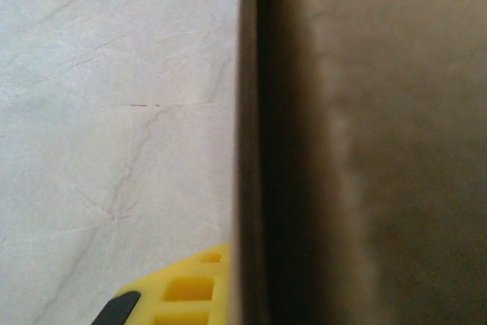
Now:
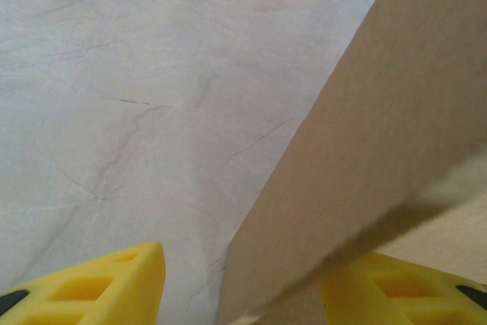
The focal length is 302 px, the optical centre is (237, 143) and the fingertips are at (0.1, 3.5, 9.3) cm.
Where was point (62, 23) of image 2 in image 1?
[70, 23]
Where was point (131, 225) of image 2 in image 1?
[147, 243]
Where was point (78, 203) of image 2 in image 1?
[97, 225]
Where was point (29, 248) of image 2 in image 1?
[58, 272]
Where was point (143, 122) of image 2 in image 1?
[154, 128]
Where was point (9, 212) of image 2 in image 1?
[38, 238]
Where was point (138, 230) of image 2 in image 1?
[154, 248]
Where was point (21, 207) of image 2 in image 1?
[48, 232]
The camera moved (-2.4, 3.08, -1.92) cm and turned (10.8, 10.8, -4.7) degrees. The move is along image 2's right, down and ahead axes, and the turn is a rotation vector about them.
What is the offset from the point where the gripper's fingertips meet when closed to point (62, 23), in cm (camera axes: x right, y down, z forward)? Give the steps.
In image 1: (70, 23)
Lens distortion: small
With the camera's turn undone = (70, 23) rotated by (-10.8, -10.8, 4.7) degrees = (10, 58)
Disparity in x = 10 - 62 = -52 px
Pixels from centre = 10 - 237 = -227 px
Depth = (focal length * move right - pixels from centre * move ahead) / disparity = (302 * (-2.4) - (-227) * (-1.92)) / (-52) = (-724.8 - 435.84) / (-52) = -1160.64 / (-52) = 22.3 cm
Right of the camera ~ -13.1 cm
Down from the camera ~ -9.0 cm
From the fingertips = (right, down, depth) - fingertips = (-13.1, -9.0, 22.3) - (0.1, 3.5, 9.3) = (-13.2, -12.5, 13.0) cm
Is that point where the fingertips would close? no
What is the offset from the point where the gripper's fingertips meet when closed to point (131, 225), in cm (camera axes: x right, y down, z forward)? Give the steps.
In image 1: (147, 243)
Lens distortion: small
With the camera's turn undone = (147, 243) rotated by (-10.8, -10.8, 4.7) degrees = (57, 312)
Disparity in y = 312 - 225 = 87 px
Pixels from centre = 312 - 143 = 169 px
Depth = (focal length * move down - pixels from centre * move ahead) / disparity = (302 * 3.08 - 169 * (-1.92)) / 87 = (930.16 - (-324.48)) / 87 = 1254.64 / 87 = 14.4 cm
Right of the camera = (x - centre x) * depth / focal length = (131 - 237) * 14.4 / 302 = -5.1 cm
Down from the camera = (y - centre y) * depth / focal length = (225 - 143) * 14.4 / 302 = 3.9 cm
From the fingertips = (right, down, depth) - fingertips = (-5.1, 3.9, 14.4) - (0.1, 3.5, 9.3) = (-5.2, 0.4, 5.1) cm
Is that point where the fingertips would close? no
